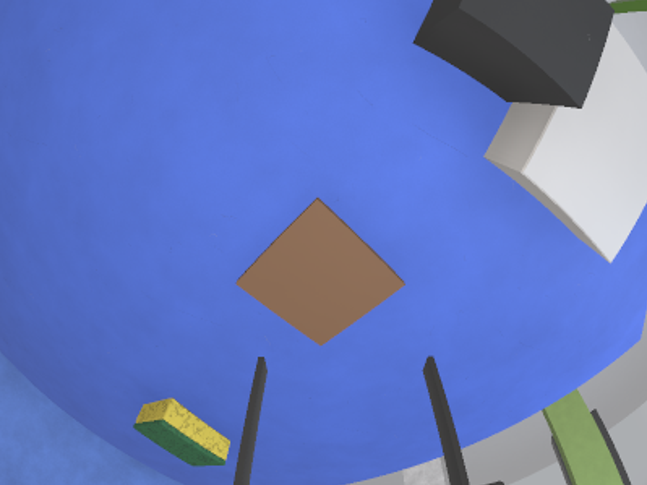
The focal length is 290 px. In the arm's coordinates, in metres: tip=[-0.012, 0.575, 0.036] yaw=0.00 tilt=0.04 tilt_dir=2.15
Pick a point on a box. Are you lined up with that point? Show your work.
Box: at (592, 150)
Going straight down, the gripper lands at: (344, 302)
Gap right in the image ≈ 0.111 m
Gap up in the image ≈ 0.112 m
Image right, in the arm's axes = (cos(yaw), sin(yaw)) = (cos(0.00), sin(0.00)) = (1.000, 0.000)
Image up, in the arm's axes = (-sin(yaw), cos(yaw)) = (0.000, 1.000)
Move = gap right × image right + gap up × image up = 0.111 × (1.000, 0.000) + 0.112 × (0.000, 1.000) = (0.111, 0.112) m
New position = tip + move = (-0.012, 0.575) + (0.111, 0.112) = (0.099, 0.687) m
Distance to move = √(0.111² + 0.112²) = 0.158 m
Lined up (within 0.02 m)? 0.158 ≥ 0.02, so no
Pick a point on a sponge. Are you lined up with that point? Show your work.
Sponge: at (182, 433)
Going straight down, the gripper lands at: (344, 302)
Gap right in the image ≈ -0.153 m
Gap up in the image ≈ -0.153 m
Image right, in the arm's axes = (cos(yaw), sin(yaw)) = (cos(0.00), sin(0.00)) = (1.000, 0.000)
Image up, in the arm's axes = (-sin(yaw), cos(yaw)) = (0.000, 1.000)
Move = gap right × image right + gap up × image up = -0.153 × (1.000, 0.000) + (-0.153) × (0.000, 1.000) = (-0.153, -0.153) m
New position = tip + move = (-0.012, 0.575) + (-0.153, -0.153) = (-0.165, 0.422) m
Distance to move = √((-0.153)² + (-0.153)²) = 0.216 m
Lined up (within 0.02 m)? 0.216 ≥ 0.02, so no
